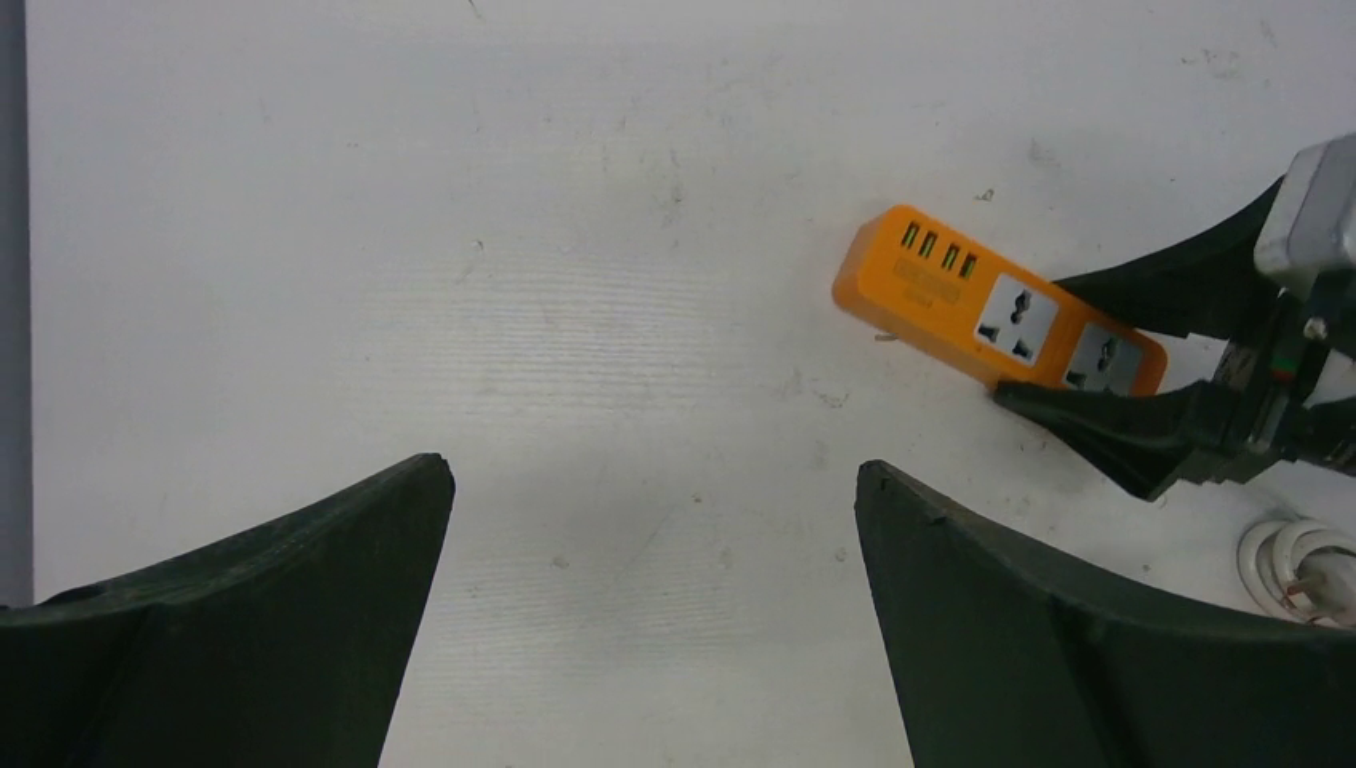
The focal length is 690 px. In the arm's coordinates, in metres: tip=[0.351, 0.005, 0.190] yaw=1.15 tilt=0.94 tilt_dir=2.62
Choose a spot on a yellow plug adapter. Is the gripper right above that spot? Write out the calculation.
Yellow plug adapter: pixel (925, 284)
Spot straight below the gripper: (617, 447)
Error right in the image: about 0.140 m
Error up in the image: about 0.077 m
Image right, in the arm's axes = (cos(yaw), sin(yaw)) = (cos(1.15), sin(1.15)) = (0.408, 0.913)
Image up, in the arm's axes = (-sin(yaw), cos(yaw)) = (-0.913, 0.408)
Move = error right * image right + error up * image up = 0.140 * (0.408, 0.913) + 0.077 * (-0.913, 0.408) = (-0.013, 0.159) m
Goal = tip + move = (0.351, 0.005) + (-0.013, 0.159) = (0.338, 0.164) m
Length of the move = sqrt((-0.013)^2 + 0.159^2) = 0.160 m
Lined up (within 0.02 m)? 0.160 >= 0.02, so no
